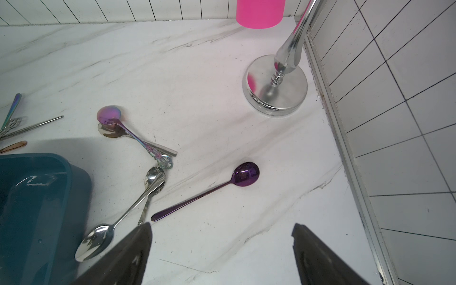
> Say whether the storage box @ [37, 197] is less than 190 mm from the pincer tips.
No.
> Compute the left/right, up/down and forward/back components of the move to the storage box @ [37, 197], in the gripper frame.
Left by 331 mm; down by 121 mm; forward by 148 mm.
